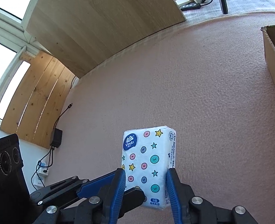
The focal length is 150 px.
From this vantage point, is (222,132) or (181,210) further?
(222,132)

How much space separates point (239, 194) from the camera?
111 millimetres

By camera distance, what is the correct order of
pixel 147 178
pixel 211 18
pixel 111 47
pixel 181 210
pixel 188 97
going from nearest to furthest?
1. pixel 181 210
2. pixel 147 178
3. pixel 188 97
4. pixel 211 18
5. pixel 111 47

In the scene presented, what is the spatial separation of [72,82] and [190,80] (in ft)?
2.222

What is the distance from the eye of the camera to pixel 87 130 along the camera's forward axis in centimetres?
38.3

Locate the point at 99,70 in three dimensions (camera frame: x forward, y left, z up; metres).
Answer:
(0.539, 0.148, 0.163)

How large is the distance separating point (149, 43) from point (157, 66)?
12.8 cm

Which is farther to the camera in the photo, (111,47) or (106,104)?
(111,47)

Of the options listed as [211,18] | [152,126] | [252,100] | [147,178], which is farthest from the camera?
[211,18]

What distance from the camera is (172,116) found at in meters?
0.222

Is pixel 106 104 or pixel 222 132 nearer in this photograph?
pixel 222 132

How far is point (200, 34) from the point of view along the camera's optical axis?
0.268 meters

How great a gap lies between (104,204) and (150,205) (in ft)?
0.185

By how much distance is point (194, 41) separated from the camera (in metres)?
0.268

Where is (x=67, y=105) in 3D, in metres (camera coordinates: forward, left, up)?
(0.622, 0.322, 0.038)

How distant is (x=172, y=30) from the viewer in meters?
0.348

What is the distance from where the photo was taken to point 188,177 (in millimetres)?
161

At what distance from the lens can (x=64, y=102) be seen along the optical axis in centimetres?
68.6

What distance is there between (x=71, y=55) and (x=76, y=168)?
18.73 inches

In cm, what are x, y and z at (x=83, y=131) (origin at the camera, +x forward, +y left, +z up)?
(40.0, 15.8, -5.4)

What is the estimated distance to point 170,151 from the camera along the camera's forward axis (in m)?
0.120

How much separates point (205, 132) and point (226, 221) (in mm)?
135

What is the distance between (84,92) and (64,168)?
0.283m
